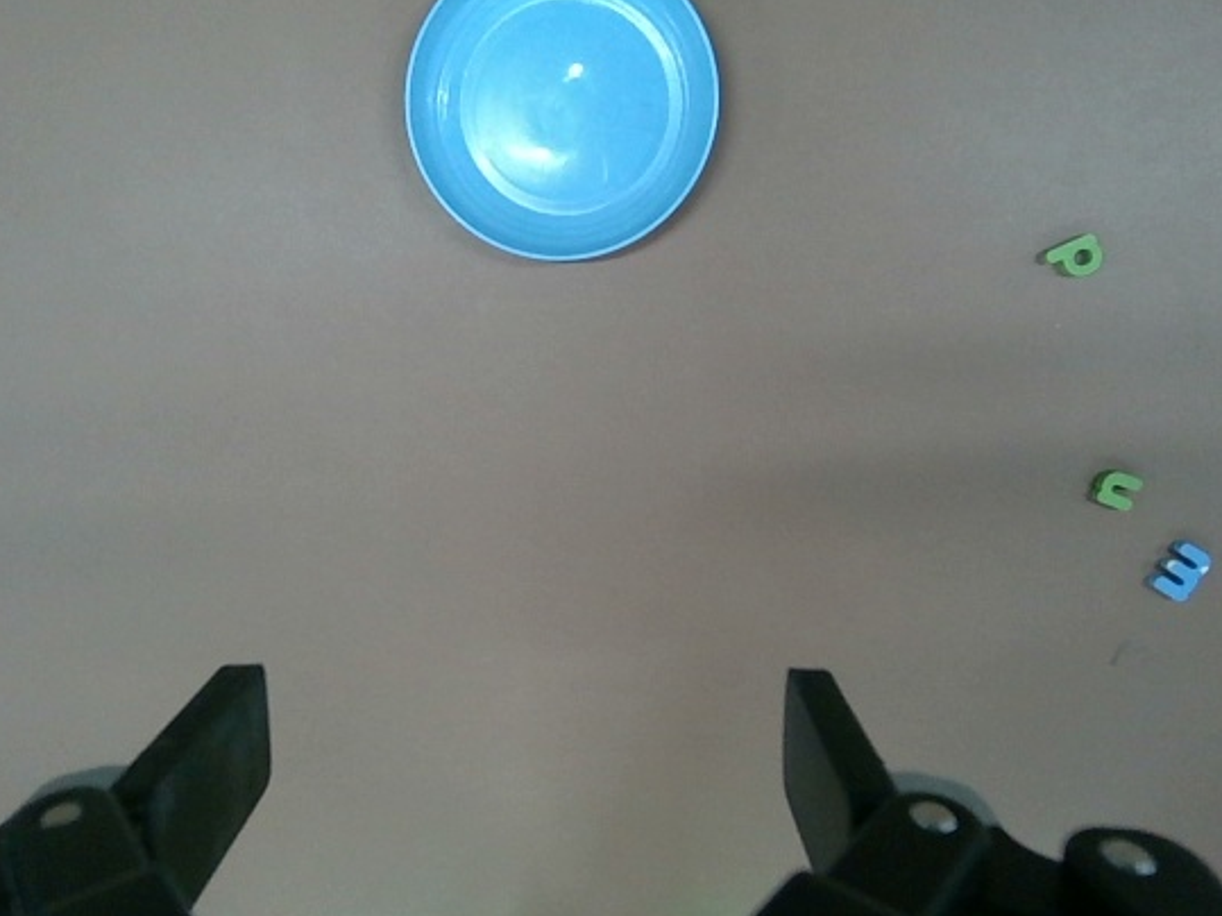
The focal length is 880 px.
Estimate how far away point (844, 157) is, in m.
0.566
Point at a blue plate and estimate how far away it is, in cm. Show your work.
Location: (561, 71)
Opposite edges: (406, 98), (717, 98)
Apparent size = 717 - 406 = 311 px
Actual size ≈ 19.7 cm
Depth = focal length × actual size / apparent size = 880 × 19.7 / 311 = 55.7 cm
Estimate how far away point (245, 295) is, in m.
0.608
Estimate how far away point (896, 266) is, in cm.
57.4
